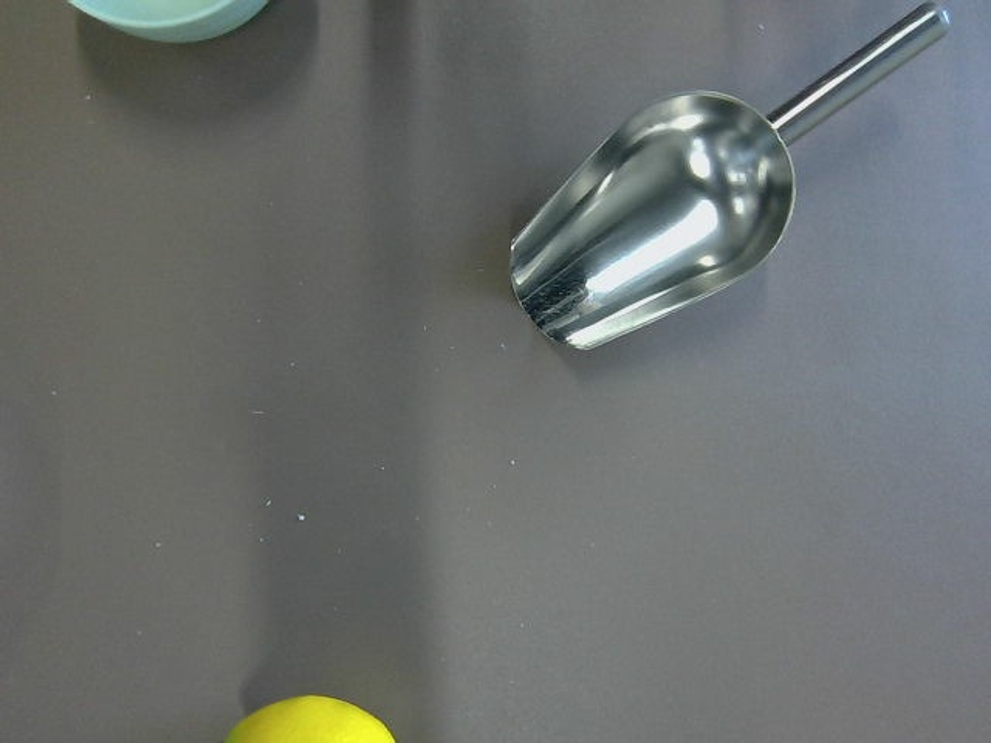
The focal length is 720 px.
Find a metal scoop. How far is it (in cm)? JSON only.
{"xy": [657, 217], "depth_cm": 35.8}
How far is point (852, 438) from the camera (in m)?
0.38
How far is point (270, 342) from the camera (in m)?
0.39
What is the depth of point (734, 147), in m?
0.35
